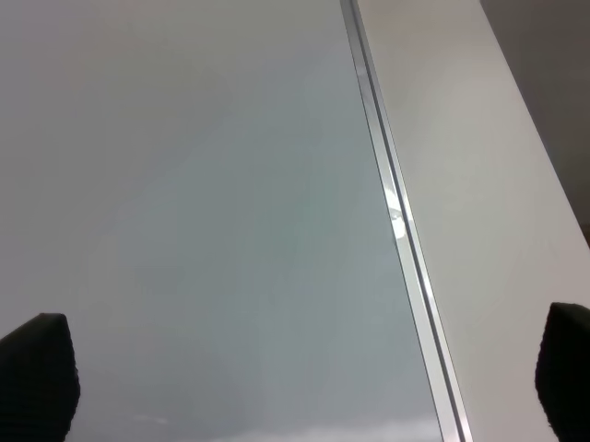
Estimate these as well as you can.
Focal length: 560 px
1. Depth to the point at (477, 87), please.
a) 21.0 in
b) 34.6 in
a
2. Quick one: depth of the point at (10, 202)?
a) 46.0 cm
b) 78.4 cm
a
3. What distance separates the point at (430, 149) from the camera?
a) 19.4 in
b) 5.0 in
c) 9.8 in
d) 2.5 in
a
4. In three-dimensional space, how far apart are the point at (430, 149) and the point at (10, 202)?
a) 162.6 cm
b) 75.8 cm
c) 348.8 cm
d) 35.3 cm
d
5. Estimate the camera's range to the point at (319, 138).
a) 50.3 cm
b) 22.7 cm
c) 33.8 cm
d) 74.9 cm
a
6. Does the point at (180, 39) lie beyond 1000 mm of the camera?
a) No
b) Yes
a
